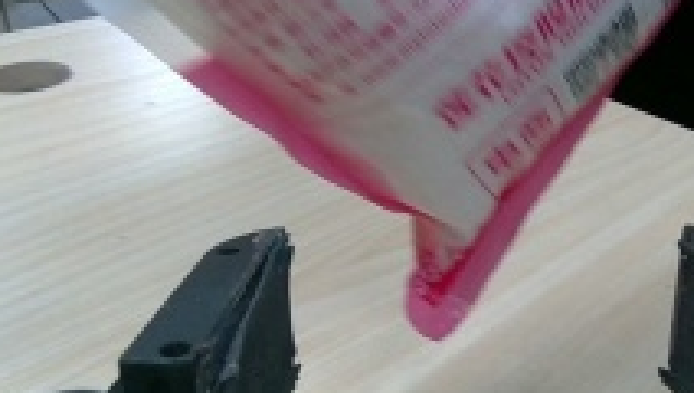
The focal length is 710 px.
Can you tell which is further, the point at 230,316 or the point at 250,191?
the point at 250,191

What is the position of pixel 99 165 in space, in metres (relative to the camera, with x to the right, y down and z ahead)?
(-0.112, -0.014, 0.342)

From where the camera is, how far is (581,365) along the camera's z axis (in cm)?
22.7

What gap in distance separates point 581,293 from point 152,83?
27.8cm

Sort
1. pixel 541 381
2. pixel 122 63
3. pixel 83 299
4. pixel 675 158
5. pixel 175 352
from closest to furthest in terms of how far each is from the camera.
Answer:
pixel 175 352 → pixel 541 381 → pixel 83 299 → pixel 675 158 → pixel 122 63

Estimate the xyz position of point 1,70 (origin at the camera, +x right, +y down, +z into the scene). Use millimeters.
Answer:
(-200, -73, 443)

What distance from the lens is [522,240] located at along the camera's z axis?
0.950ft

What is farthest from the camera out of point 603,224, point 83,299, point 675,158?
point 675,158

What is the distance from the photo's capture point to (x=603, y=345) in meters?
0.235

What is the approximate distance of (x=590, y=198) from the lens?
0.319m

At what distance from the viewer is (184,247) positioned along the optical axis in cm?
28.5

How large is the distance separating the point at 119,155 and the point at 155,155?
0.054ft

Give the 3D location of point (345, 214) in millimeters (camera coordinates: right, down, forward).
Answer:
(0, 8, 305)

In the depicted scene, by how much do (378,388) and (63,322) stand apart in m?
0.109

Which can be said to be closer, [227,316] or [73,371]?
[227,316]

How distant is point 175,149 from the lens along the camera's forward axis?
1.172 ft

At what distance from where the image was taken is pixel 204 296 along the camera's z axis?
0.084 metres

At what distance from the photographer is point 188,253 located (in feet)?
0.924

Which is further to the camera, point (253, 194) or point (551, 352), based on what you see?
point (253, 194)

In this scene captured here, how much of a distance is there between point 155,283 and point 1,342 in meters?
0.051

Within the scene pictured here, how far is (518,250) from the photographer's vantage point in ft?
0.930

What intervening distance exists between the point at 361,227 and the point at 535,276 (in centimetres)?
7.4

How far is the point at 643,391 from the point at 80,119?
0.303 m
